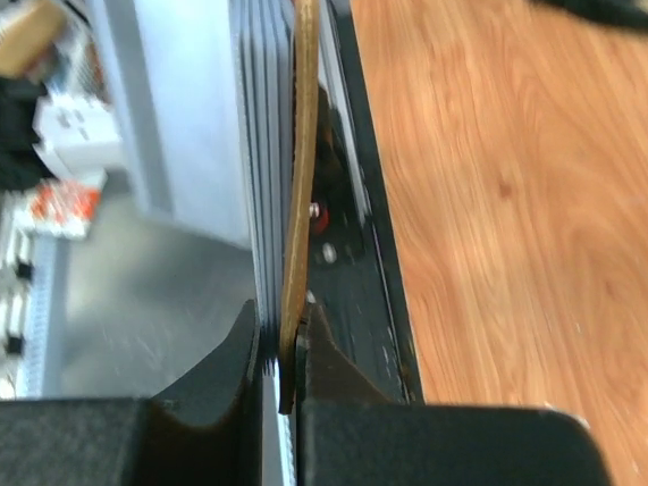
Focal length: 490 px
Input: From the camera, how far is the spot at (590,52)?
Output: Approximately 19.6 in.
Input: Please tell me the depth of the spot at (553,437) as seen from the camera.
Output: I'd estimate 1.3 in.
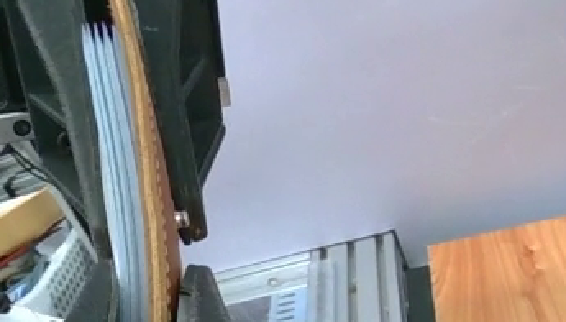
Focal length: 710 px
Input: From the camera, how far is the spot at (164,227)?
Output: Approximately 4.9 in.
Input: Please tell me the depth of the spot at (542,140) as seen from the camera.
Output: I'd estimate 26.9 in.
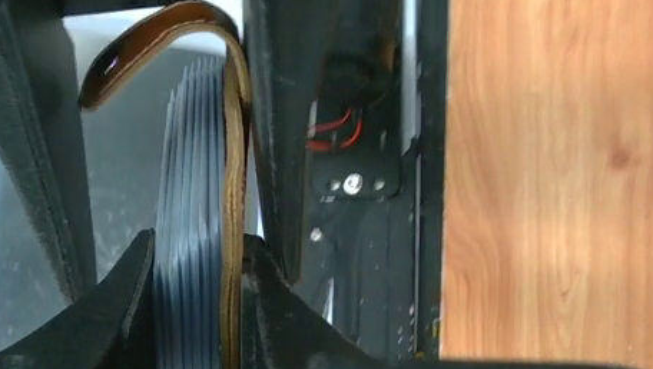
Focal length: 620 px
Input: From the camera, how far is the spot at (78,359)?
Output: Approximately 2.8 in.
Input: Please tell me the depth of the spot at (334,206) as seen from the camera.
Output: I'd estimate 19.8 in.
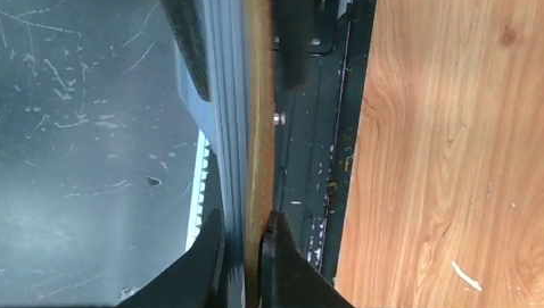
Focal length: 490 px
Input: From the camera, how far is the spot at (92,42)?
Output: Approximately 19.5 in.
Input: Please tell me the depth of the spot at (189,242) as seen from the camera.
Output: I'd estimate 18.5 in.
